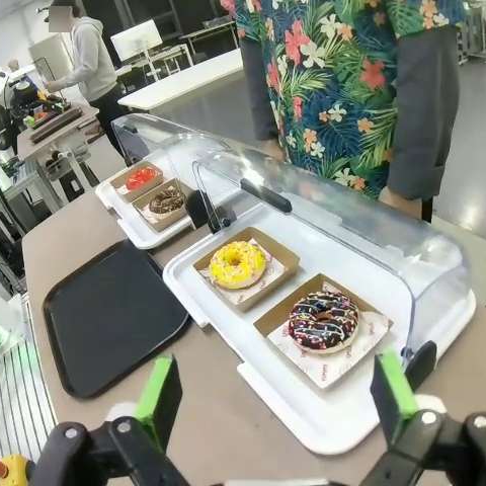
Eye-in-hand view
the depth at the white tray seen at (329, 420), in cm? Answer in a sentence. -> The white tray seen at (329, 420) has a depth from the camera of 39.6 cm.
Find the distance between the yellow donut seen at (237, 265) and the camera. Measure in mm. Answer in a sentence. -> In camera coordinates, the yellow donut seen at (237, 265) has a depth of 606 mm.
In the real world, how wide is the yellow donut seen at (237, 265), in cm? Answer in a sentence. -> In reality, the yellow donut seen at (237, 265) is 9.2 cm wide.
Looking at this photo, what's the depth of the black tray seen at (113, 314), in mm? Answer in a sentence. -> In camera coordinates, the black tray seen at (113, 314) has a depth of 636 mm.
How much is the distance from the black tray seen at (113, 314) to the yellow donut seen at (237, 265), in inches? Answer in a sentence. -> As the crow flies, the black tray seen at (113, 314) to the yellow donut seen at (237, 265) is 10.0 in.
